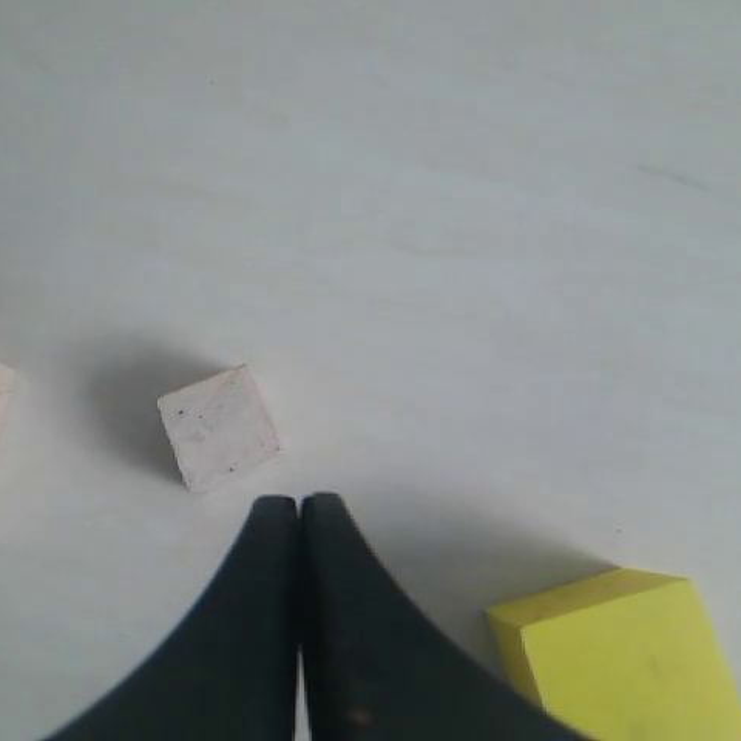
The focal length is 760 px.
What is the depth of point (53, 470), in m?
0.34
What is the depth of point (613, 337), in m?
0.34
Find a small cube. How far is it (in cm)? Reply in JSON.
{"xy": [218, 420], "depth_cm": 29.6}
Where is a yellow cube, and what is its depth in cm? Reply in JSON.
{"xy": [616, 652], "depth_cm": 25.2}
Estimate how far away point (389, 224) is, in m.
0.35
